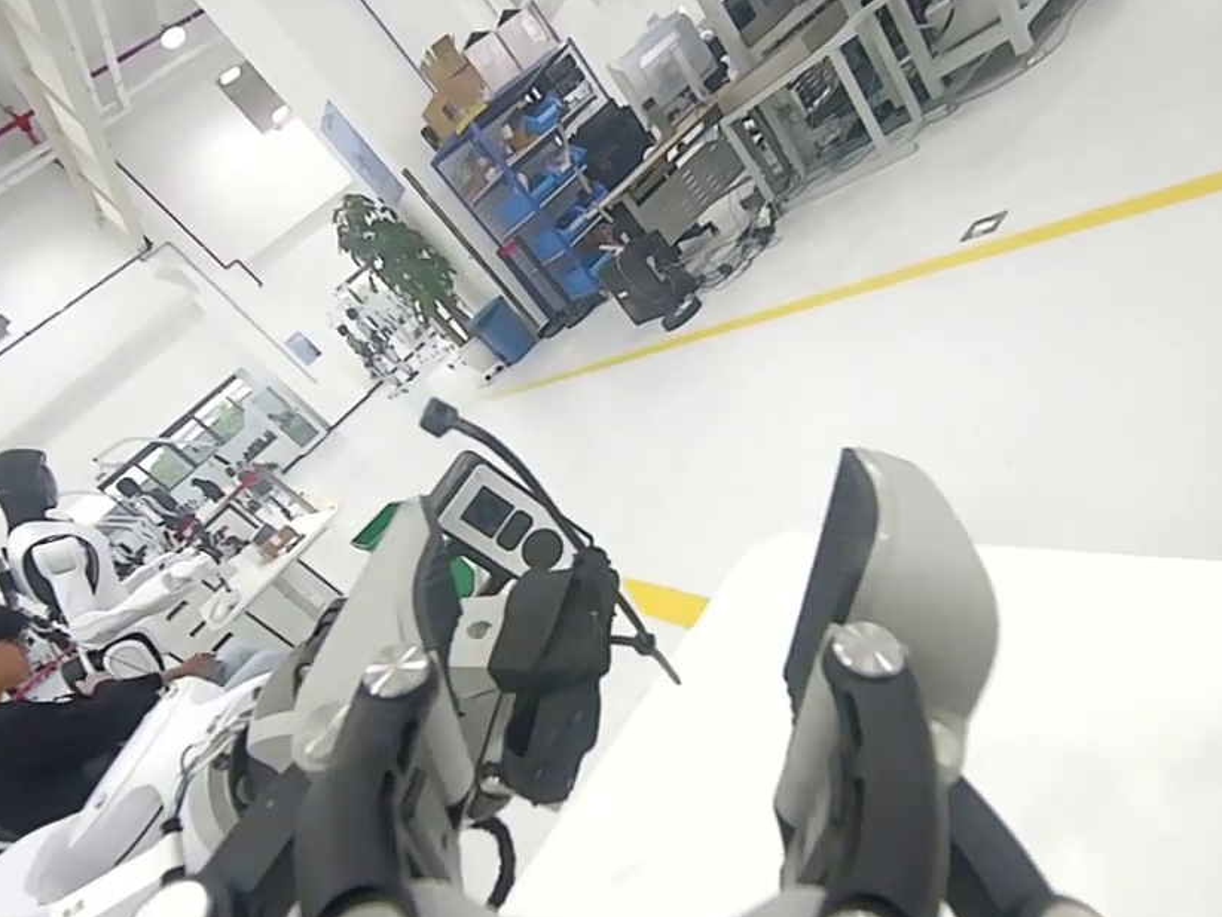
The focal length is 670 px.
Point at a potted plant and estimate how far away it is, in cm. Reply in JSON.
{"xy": [375, 235], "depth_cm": 519.8}
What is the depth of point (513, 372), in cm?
522.5
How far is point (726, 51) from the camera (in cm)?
384.5
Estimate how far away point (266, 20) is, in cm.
398.2
